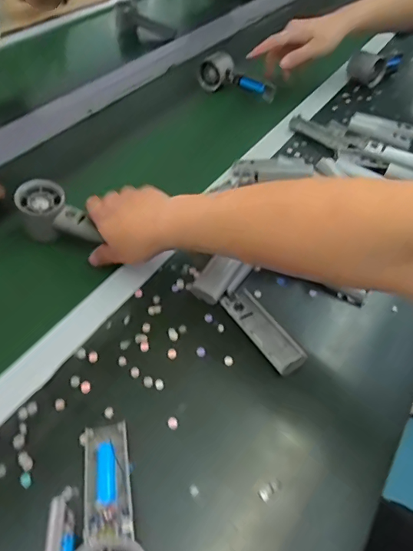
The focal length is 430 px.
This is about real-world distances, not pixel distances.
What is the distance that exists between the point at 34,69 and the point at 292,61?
952mm

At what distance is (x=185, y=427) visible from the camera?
0.382 metres

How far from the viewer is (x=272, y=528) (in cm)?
33.2

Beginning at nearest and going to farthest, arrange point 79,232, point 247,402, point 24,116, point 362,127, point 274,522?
point 274,522 → point 247,402 → point 79,232 → point 362,127 → point 24,116

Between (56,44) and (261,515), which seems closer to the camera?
(261,515)

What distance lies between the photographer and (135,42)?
117.6cm

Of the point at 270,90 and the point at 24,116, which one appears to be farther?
the point at 24,116

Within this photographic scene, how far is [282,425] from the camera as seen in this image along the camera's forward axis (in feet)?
1.247

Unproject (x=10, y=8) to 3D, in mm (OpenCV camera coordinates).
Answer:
(-623, -848, 1379)

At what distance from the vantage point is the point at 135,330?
1.491 feet

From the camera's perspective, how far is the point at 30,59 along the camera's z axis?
1348mm

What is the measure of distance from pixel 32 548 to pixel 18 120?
1.534 meters

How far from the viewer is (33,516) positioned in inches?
13.14

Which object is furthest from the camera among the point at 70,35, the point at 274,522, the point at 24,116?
the point at 24,116

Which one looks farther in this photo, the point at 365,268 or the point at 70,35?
the point at 70,35

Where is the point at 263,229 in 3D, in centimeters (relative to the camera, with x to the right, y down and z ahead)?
(4.9, -3.9, 37.0)

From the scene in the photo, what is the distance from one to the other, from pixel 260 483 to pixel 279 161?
0.425 metres

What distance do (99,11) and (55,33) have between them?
18.6 centimetres

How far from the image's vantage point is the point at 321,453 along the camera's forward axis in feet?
1.206

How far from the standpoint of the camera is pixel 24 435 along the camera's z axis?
37.6cm

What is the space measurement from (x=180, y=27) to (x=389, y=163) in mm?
1381

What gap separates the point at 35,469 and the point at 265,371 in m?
0.217

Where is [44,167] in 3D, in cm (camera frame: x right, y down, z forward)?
(-46.7, -31.0, 124.9)
